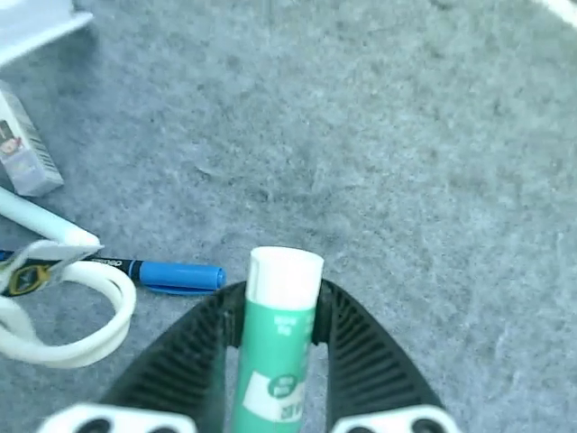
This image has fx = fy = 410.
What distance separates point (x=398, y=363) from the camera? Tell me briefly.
The camera is 9 cm from point (x=398, y=363).
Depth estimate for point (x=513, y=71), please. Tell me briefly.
Close to 22 cm.
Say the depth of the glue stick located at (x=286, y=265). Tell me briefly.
About 11 cm.
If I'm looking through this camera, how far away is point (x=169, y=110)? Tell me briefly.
22 cm, roughly.
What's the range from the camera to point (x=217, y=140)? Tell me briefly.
Maybe 22 cm.
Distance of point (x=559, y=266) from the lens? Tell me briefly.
Roughly 21 cm.
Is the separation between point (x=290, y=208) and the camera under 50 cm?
yes
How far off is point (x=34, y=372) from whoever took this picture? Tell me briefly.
I'd say 22 cm.
